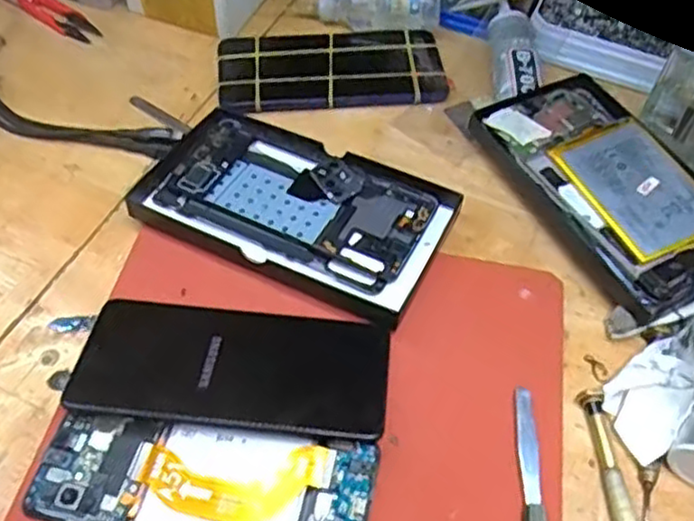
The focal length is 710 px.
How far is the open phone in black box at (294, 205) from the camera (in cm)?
42.7
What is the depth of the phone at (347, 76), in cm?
50.8
